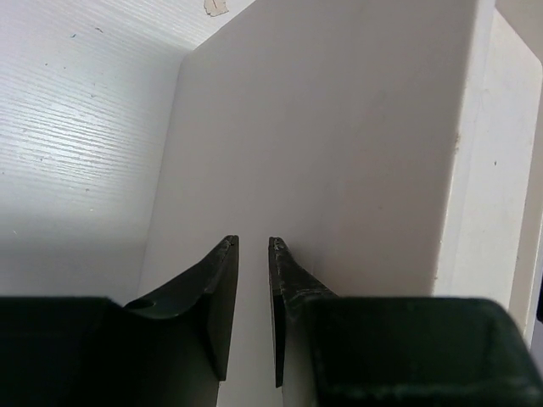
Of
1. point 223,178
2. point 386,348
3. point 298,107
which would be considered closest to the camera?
point 386,348

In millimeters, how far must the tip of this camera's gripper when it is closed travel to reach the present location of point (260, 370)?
60

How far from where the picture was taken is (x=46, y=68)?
26.7 centimetres

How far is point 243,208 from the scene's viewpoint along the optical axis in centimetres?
19.1

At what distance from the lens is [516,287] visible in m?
0.225

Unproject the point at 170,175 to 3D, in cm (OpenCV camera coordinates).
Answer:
(-8.5, -2.9, 30.0)

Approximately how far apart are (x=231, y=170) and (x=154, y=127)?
14.9 centimetres

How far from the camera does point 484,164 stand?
18.8 cm

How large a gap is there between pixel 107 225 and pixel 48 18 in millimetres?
175

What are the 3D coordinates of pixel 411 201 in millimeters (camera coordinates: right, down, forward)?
(48, -2, 109)

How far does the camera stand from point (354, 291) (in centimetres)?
12.2

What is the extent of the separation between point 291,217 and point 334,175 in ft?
0.100

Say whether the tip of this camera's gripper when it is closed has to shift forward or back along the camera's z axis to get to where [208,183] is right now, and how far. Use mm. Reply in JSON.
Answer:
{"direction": "forward", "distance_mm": 84}

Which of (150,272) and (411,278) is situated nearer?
(411,278)

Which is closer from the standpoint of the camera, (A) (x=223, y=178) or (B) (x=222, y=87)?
(A) (x=223, y=178)

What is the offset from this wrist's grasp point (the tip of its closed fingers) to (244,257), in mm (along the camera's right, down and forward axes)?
(-6, 11, 32)

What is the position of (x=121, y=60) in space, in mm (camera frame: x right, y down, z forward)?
(-129, -132, 298)

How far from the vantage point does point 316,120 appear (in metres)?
0.153

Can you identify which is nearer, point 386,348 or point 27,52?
point 386,348

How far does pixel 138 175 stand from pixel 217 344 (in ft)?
0.859

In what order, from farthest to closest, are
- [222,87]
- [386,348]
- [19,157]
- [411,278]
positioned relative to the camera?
1. [19,157]
2. [222,87]
3. [411,278]
4. [386,348]

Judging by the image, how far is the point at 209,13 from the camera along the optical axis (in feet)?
1.114

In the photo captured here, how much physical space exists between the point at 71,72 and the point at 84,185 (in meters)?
0.095

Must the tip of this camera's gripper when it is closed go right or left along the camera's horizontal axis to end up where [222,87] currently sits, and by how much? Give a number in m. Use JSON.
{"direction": "left", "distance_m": 0.025}

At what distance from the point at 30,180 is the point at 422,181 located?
11.42 inches

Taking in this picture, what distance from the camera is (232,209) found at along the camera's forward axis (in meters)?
0.200

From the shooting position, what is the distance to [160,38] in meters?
0.316
